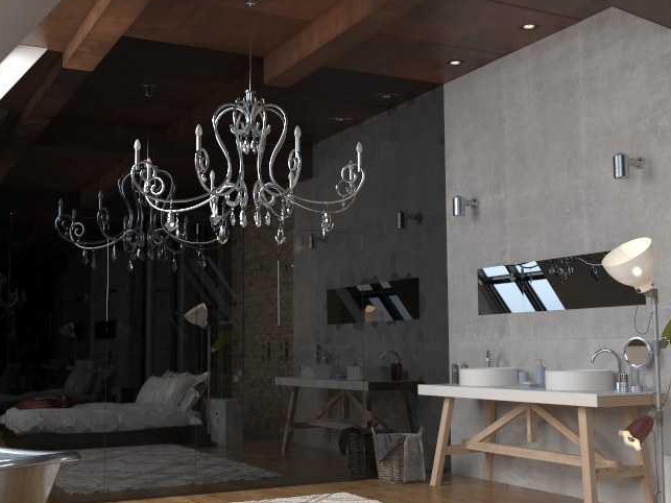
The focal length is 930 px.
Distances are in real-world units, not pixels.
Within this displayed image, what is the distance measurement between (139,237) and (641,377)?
3.63 m

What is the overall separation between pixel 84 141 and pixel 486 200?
3.16 meters

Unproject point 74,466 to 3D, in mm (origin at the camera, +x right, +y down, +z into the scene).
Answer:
(-1797, 1487, 6421)

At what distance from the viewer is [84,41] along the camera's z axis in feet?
20.0

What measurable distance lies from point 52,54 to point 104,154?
78cm

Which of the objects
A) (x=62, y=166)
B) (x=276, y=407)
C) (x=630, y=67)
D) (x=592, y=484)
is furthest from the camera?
(x=276, y=407)

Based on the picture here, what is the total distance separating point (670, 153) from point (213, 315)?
3.44 metres

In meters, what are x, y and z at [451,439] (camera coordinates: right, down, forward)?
(0.98, 1.60, 7.81)

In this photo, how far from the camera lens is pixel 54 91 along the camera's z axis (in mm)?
6613

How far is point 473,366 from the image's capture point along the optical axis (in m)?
7.57

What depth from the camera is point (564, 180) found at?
262 inches

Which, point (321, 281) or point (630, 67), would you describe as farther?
point (321, 281)

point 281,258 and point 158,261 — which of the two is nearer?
point 158,261

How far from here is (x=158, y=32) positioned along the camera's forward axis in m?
6.81

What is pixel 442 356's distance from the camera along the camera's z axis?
310 inches

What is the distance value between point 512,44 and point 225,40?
85.9 inches

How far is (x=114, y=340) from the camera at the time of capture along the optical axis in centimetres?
663

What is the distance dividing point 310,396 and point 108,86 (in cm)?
280

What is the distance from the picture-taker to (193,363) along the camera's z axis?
6875mm

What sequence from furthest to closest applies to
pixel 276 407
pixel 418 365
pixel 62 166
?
pixel 418 365 > pixel 276 407 > pixel 62 166

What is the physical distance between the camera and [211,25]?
6.66 meters

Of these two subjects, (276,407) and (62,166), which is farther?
(276,407)

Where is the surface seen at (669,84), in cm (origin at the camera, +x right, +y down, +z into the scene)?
(211, -106, 581)
